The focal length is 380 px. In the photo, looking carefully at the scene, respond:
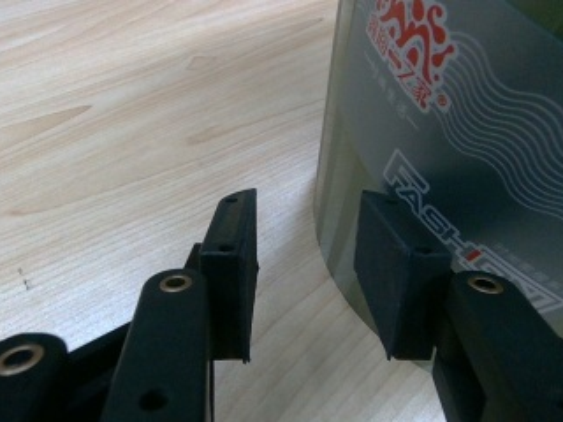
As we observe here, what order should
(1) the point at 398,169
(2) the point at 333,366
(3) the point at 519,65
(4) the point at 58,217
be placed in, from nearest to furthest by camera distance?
(3) the point at 519,65 < (1) the point at 398,169 < (2) the point at 333,366 < (4) the point at 58,217

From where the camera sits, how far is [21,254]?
0.163 metres

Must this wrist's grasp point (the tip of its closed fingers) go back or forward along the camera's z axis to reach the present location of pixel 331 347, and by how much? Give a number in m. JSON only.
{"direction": "forward", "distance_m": 0.043}

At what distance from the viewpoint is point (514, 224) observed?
8.0 centimetres

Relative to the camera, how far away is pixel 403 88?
0.084m

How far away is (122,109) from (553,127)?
0.679 feet

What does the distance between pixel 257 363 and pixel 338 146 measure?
89 millimetres

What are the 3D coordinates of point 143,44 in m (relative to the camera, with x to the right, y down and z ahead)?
(-0.091, -0.110, 0.248)

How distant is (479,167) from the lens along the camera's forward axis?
79 mm

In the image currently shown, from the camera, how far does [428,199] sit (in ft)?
0.303

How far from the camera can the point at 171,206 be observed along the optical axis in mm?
183

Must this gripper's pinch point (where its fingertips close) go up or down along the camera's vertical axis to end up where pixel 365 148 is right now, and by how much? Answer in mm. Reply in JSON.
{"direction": "up", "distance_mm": 23}

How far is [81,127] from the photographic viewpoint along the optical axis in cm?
20.5

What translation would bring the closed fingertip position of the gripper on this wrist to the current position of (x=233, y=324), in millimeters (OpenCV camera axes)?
(-18, 18, -32)

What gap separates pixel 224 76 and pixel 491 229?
0.638 feet

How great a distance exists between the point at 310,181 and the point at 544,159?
0.134 m

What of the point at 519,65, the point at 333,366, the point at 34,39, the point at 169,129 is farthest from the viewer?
the point at 34,39

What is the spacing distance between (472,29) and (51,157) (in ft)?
0.645

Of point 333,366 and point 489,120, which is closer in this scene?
point 489,120

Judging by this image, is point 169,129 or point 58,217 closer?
point 58,217

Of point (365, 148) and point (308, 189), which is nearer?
point (365, 148)

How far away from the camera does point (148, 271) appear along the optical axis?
0.165 metres

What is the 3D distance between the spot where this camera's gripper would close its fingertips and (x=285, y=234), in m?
0.069

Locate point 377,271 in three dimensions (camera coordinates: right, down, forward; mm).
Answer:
(23, 14, 91)

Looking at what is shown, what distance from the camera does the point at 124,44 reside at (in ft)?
0.806

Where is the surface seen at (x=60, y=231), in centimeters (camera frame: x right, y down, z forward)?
(-10.1, 0.9, 17.1)
